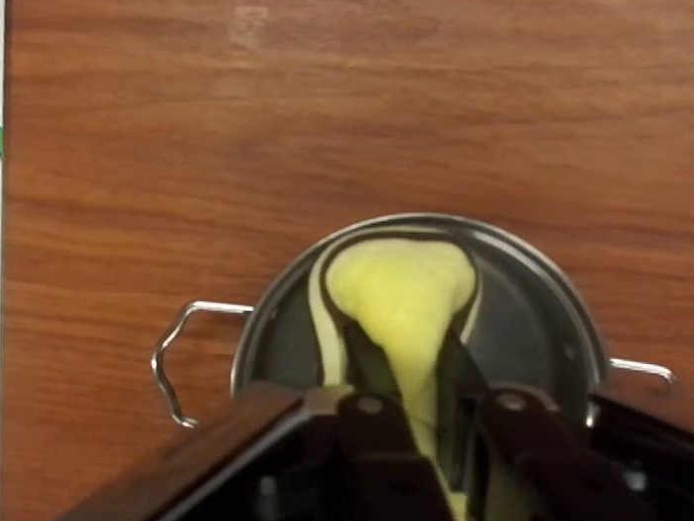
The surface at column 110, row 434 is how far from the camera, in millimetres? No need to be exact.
approx. 229 millimeters
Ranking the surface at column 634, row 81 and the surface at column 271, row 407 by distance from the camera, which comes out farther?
the surface at column 634, row 81
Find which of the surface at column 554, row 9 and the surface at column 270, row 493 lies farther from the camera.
the surface at column 554, row 9
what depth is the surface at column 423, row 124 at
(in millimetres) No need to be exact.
approx. 218 millimeters
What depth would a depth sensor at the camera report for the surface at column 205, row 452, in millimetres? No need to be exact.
approx. 109 millimeters
